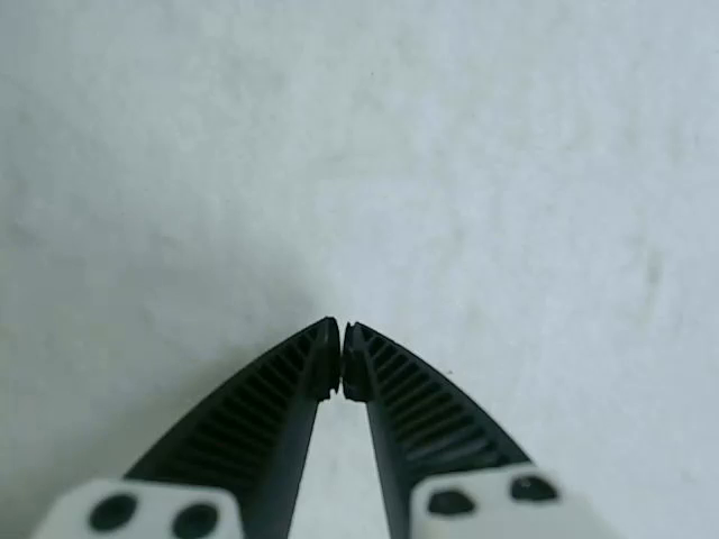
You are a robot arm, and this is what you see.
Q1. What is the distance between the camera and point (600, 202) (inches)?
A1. Around 6.9 in.

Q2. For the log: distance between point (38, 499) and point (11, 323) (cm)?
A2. Around 4.9 cm.

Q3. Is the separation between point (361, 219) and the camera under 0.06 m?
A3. No.

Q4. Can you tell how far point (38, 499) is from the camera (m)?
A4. Around 0.138 m.

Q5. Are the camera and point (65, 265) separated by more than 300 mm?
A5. No.

